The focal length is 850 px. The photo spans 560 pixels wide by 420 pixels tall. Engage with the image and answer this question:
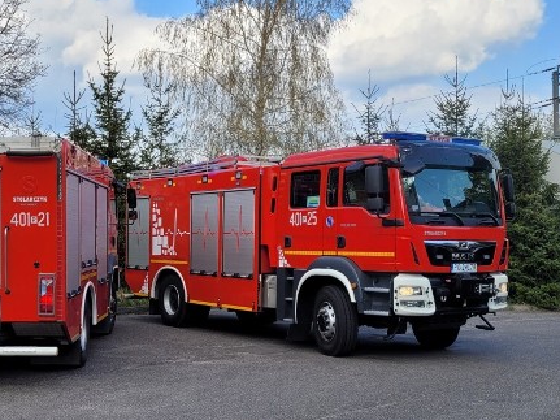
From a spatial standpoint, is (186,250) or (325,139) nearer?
(186,250)

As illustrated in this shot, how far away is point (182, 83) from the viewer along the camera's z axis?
26781 mm

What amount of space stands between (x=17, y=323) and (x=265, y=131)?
58.0ft

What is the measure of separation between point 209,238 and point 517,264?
11.1 meters

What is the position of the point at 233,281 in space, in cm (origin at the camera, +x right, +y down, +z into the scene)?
(-78, 119, 1412)

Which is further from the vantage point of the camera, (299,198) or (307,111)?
(307,111)

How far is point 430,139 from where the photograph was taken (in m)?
11.9

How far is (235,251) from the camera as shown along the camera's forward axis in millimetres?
14016

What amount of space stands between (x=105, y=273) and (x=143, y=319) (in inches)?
156

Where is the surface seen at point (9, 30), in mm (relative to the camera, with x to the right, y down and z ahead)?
(-7735, -5160, 24044)

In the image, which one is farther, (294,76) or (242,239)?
(294,76)

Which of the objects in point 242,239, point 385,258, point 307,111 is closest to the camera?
point 385,258

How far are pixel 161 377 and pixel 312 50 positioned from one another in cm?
1867

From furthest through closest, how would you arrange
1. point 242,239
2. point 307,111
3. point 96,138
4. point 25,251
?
point 307,111, point 96,138, point 242,239, point 25,251

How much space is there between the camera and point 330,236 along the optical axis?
12.3m

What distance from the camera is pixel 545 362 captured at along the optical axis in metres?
12.1

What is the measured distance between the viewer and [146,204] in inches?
649

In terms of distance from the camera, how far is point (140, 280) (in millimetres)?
16759

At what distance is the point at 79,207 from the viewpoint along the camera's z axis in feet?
34.4

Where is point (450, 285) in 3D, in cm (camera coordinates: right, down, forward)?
(223, 101, 1156)

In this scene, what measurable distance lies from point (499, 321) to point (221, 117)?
456 inches

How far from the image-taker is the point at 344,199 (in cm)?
1207

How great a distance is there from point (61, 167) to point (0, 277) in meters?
1.41
